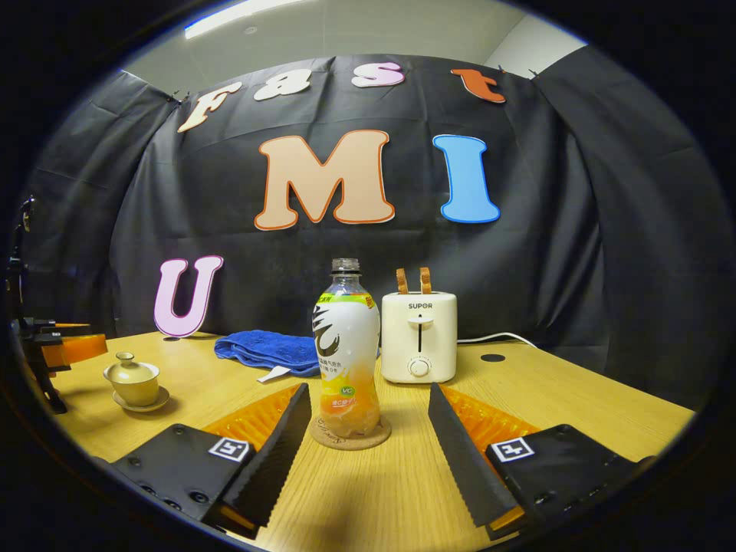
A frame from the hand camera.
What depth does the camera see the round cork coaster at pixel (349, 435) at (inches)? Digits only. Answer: 8.2
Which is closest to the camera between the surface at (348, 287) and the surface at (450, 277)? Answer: surface at (348, 287)
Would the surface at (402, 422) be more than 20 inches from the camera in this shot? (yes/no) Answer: no
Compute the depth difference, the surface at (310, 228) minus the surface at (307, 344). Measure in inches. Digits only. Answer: 4.3
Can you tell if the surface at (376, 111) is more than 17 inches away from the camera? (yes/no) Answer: yes
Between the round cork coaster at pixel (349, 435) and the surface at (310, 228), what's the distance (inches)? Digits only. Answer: 22.5
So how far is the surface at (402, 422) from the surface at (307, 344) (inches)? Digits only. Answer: 13.3
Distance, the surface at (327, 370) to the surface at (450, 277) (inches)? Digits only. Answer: 21.0
